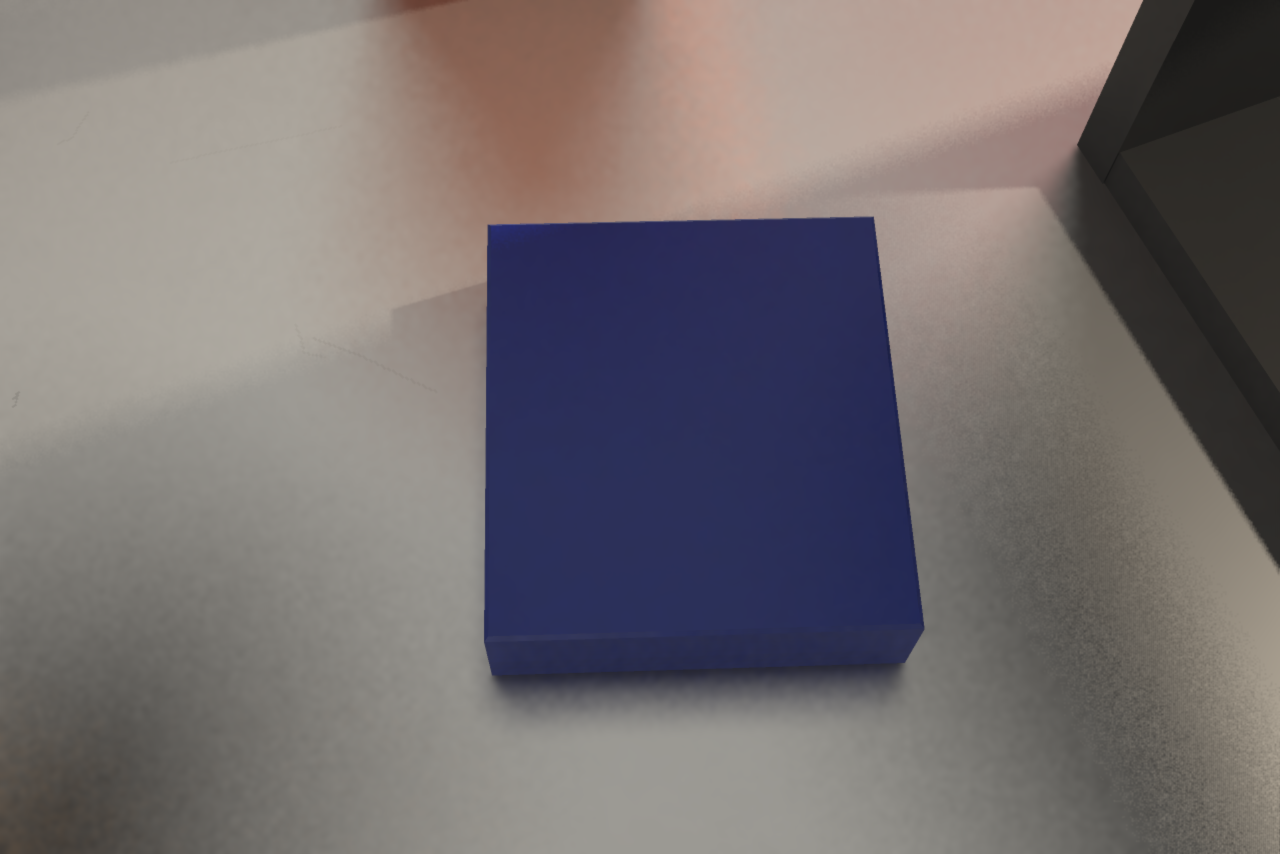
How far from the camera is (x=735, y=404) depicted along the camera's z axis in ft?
0.955

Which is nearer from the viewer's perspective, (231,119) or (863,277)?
(863,277)

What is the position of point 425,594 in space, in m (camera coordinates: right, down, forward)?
(-0.042, 0.033, 0.296)

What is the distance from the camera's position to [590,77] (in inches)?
13.85

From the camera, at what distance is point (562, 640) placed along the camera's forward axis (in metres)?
0.271

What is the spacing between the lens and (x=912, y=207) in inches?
13.30

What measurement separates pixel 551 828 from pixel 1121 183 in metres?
0.185

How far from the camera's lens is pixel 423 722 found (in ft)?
0.936

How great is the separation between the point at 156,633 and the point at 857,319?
0.487 feet

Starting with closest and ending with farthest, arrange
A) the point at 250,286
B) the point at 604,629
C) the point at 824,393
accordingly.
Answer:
the point at 604,629
the point at 824,393
the point at 250,286

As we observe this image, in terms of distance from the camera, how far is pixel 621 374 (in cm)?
29.3

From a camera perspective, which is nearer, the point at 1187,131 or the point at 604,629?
the point at 604,629

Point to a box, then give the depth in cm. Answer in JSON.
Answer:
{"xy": [693, 449], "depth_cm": 28.7}

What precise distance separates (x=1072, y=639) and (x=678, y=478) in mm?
83

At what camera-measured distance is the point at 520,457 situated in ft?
0.936

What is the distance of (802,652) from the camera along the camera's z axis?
28.3 cm

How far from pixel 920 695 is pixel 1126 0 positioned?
0.597ft

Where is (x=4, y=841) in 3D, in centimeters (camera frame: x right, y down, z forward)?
(-11.4, 7.5, 27.5)
